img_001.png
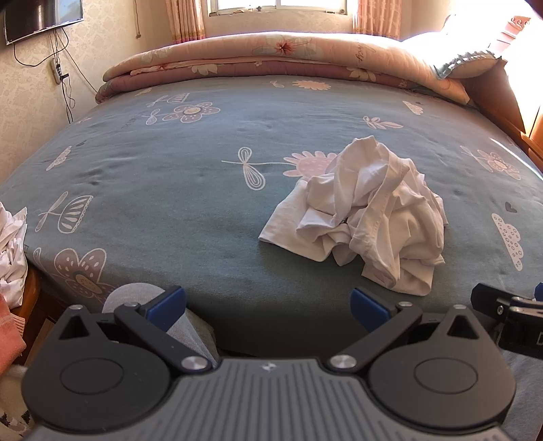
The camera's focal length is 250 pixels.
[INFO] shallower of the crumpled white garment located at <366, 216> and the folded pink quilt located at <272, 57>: The crumpled white garment.
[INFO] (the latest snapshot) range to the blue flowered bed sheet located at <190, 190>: 41.3 cm.
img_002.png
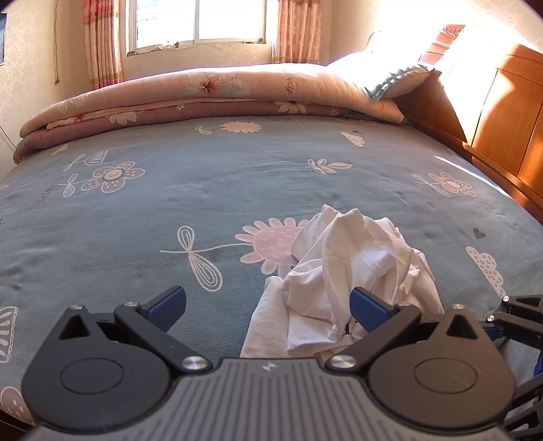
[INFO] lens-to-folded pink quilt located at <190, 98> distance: 90.4 cm.
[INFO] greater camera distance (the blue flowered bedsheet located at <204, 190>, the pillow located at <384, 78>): The pillow.
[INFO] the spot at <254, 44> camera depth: 203.6 cm.
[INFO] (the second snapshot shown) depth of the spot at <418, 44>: 95.2 cm.
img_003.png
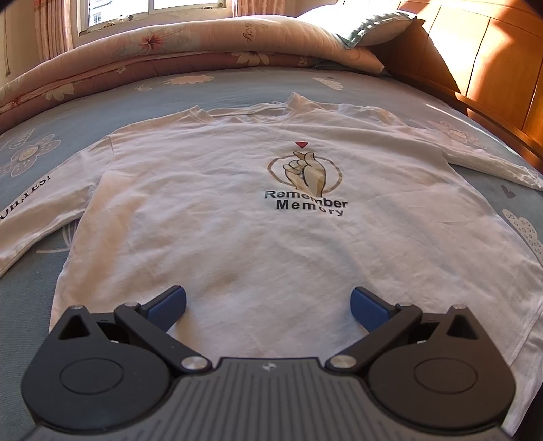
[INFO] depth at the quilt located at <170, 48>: 64.0 cm.
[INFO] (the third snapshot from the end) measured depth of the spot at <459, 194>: 39.5 cm.
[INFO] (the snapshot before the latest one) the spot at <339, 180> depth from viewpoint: 55.2 cm.
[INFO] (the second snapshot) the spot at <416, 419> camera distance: 3.6 cm.
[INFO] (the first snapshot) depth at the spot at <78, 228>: 36.8 cm.
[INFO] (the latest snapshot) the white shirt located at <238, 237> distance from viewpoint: 18.6 cm.
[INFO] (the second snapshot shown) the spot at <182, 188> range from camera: 49.9 cm.
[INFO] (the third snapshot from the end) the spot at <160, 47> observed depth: 203.3 cm.
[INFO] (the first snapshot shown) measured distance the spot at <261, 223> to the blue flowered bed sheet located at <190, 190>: 14.7 cm.
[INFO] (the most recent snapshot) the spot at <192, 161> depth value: 26.5 cm.
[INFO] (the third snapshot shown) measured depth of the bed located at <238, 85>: 54.4 cm.
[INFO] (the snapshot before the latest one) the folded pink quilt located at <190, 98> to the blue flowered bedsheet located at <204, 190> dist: 63.9 cm.
